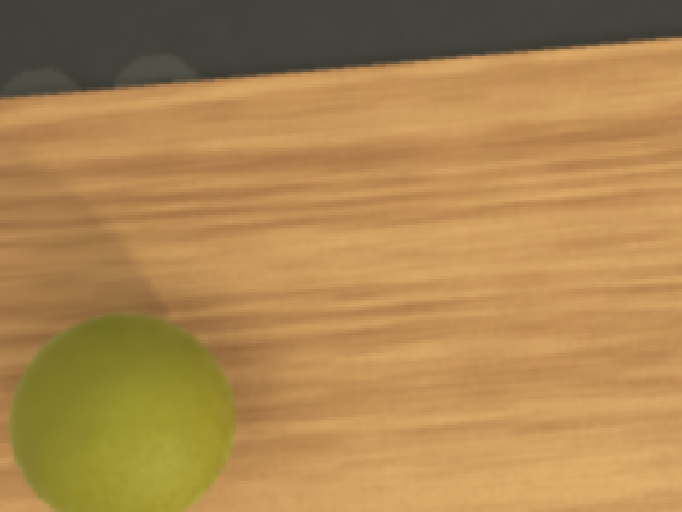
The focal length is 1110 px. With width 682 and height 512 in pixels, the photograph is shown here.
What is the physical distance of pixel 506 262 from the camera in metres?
0.222

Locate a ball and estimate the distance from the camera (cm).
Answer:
(121, 421), 19.0 cm

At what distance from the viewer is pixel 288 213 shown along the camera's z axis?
0.225 metres

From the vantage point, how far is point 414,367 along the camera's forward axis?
22.5cm

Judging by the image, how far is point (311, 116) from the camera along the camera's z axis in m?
0.224

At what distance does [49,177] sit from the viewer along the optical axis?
0.229 meters

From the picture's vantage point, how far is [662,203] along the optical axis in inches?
8.63

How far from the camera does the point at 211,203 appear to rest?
226 mm
